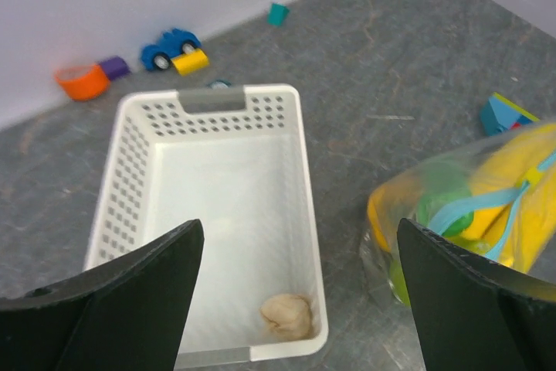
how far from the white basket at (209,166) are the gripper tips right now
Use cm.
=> 32.0 cm.
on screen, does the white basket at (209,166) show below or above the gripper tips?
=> Above.
